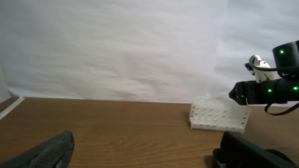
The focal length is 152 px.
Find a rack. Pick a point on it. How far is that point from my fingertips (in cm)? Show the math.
Where the fingertips would meet: pixel (146, 140), depth ≈ 9.7 cm
Rack: pixel (218, 116), depth ≈ 50.0 cm
Ahead = object depth - fingertip depth = 50.0 - 9.7 = 40.3 cm
Right of the fingertips ≈ 23.8 cm
Down from the fingertips ≈ 6.9 cm
Total distance = √(ahead² + right² + down²) = √(40.3² + 23.8² + 6.9²) = 47.3 cm
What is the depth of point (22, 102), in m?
0.621
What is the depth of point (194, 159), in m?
0.395
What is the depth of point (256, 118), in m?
0.604
